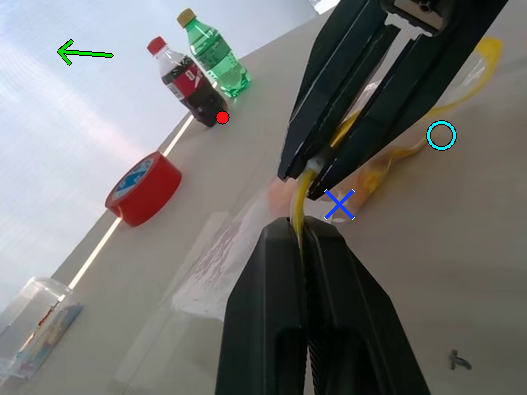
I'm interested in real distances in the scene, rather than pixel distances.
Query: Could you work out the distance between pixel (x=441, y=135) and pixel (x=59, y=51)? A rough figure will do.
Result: Roughly 829 mm.
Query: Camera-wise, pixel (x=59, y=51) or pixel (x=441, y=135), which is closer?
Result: That's pixel (x=441, y=135).
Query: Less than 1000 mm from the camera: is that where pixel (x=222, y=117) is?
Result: Yes.
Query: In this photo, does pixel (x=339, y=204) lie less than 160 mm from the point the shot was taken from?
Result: No.
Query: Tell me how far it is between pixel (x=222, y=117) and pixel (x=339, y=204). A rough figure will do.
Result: approx 387 mm
